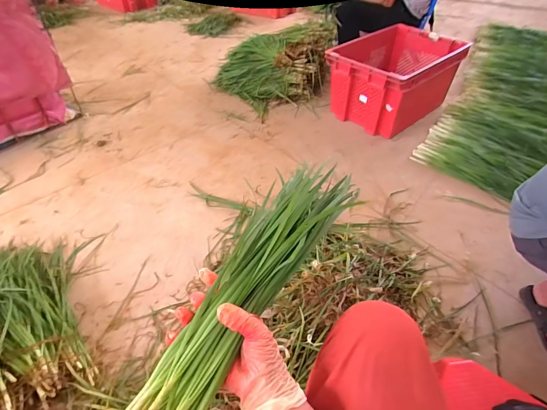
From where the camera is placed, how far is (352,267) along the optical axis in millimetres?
919

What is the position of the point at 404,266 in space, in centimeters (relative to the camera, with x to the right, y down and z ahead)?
(40.5, 18.9, 101.3)

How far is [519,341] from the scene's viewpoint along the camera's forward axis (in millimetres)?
840

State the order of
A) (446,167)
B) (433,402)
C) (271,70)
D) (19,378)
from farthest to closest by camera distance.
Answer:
1. (271,70)
2. (446,167)
3. (19,378)
4. (433,402)

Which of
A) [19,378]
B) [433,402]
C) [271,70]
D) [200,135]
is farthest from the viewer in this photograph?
[271,70]

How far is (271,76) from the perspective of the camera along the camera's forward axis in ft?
5.801

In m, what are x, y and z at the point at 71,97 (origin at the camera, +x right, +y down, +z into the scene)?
(-1.055, -0.562, 1.718)

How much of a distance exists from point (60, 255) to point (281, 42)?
1.455 metres

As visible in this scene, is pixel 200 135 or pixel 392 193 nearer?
pixel 392 193

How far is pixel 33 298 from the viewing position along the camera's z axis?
865mm

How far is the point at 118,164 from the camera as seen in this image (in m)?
1.358

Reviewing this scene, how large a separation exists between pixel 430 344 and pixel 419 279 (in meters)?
0.180

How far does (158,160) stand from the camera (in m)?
1.384

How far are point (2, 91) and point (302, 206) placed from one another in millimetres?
1438

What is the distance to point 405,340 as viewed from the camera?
402mm

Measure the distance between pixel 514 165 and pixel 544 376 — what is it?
0.885 meters

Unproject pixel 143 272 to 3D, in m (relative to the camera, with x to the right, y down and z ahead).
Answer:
(-0.393, 0.204, 0.995)

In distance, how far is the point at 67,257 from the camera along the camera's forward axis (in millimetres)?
1032

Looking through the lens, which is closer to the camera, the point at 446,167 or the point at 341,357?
the point at 341,357

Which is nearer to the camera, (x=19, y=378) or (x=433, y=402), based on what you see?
(x=433, y=402)

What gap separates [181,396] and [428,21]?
245.2cm

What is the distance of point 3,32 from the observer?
122.5cm

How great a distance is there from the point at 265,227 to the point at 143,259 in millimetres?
691
